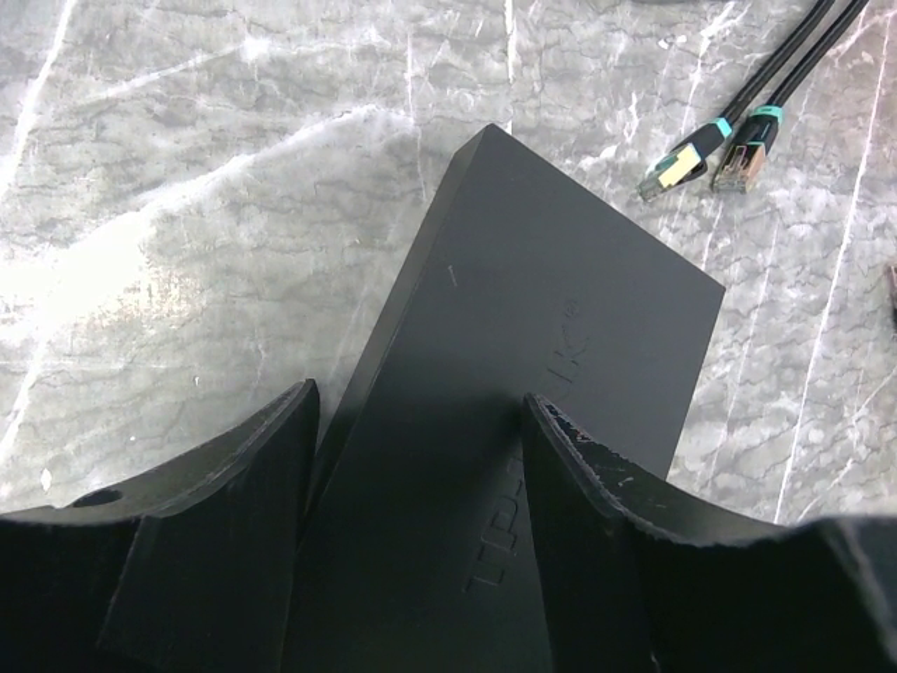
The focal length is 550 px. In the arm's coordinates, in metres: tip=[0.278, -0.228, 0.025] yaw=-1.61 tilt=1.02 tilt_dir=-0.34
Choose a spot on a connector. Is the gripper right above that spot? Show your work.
Connector: pixel (749, 150)
Where the gripper would land: (424, 405)
Gap right in the image ≈ 0.137 m
Gap up in the image ≈ 0.099 m
Image right, in the arm's axes = (cos(yaw), sin(yaw)) = (cos(-1.61), sin(-1.61)) = (-0.039, -0.999)
Image up, in the arm's axes = (-sin(yaw), cos(yaw)) = (0.999, -0.039)
Move = gap right × image right + gap up × image up = 0.137 × (-0.039, -0.999) + 0.099 × (0.999, -0.039) = (0.094, -0.141) m
Goal = tip + move = (0.278, -0.228) + (0.094, -0.141) = (0.372, -0.369) m
Distance to move = √(0.094² + (-0.141)²) = 0.169 m
Lined up (within 0.02 m)? 0.169 ≥ 0.02, so no
